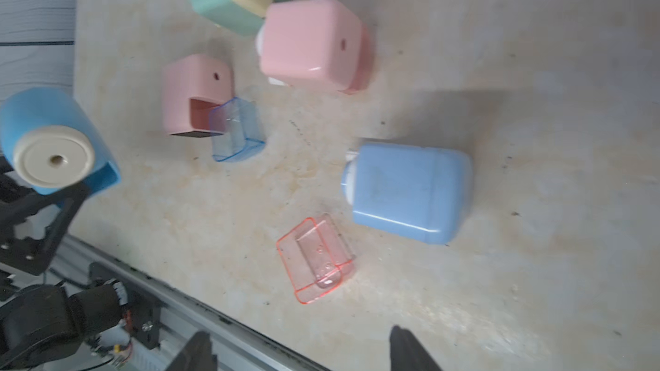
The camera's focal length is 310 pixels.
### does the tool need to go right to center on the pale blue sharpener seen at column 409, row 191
yes

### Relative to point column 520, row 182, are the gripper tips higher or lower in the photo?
lower

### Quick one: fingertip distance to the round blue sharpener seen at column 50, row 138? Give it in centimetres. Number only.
23.8

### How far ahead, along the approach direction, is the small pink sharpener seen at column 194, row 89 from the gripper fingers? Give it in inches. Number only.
10.2

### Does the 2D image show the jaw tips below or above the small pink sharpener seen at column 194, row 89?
below

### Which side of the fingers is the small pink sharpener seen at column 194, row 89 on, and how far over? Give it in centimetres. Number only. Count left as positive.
11.6

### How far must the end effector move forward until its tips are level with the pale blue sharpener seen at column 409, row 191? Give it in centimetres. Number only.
9.7

